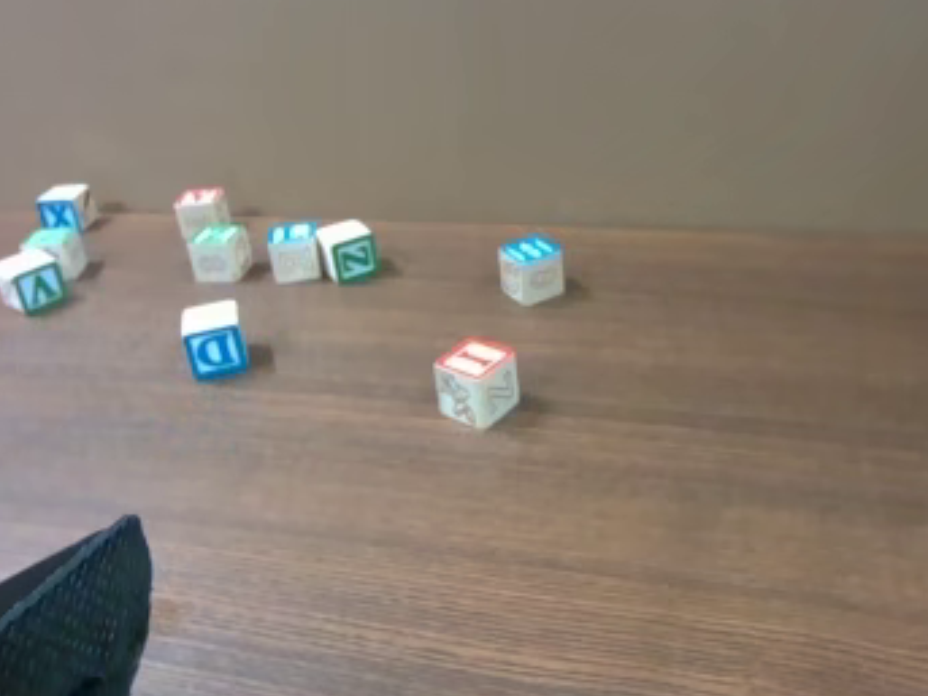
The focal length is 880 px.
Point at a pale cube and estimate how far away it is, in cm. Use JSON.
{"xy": [477, 366], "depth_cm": 42.7}
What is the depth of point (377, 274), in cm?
59.4
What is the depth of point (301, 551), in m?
0.362
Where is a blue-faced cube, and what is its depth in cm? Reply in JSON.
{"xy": [217, 353], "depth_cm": 48.3}
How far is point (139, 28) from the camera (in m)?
0.657
